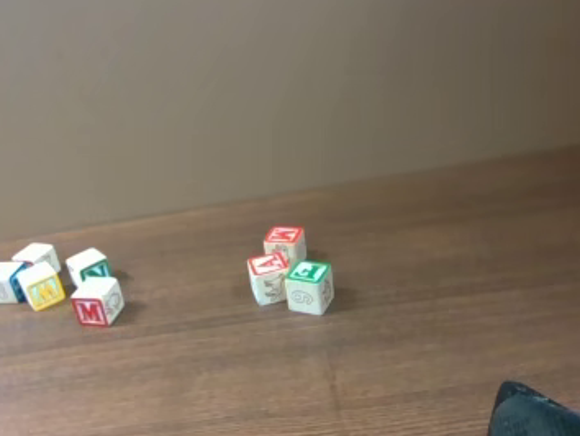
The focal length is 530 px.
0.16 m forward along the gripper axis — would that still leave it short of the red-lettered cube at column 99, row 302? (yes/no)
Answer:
yes
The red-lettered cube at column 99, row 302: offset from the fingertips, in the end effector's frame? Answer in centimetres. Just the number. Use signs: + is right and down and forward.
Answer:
-11.4, 18.1, 29.9
